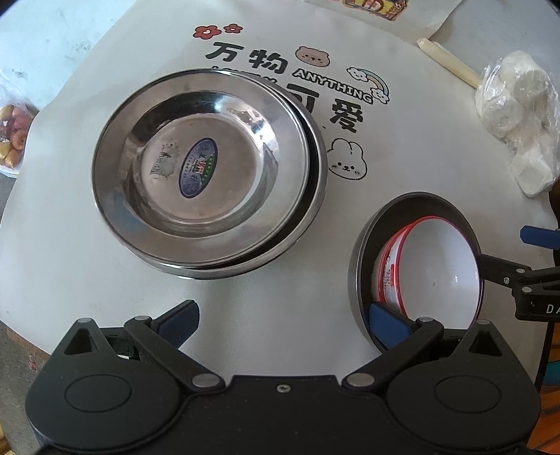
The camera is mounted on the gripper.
the printed rabbit observed depth = 0.23 metres.
the point at (361,186) vs the point at (261,196) nearer = The point at (261,196).
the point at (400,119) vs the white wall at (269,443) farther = Can't see any white wall.
steel plates position in the image = (207,171)
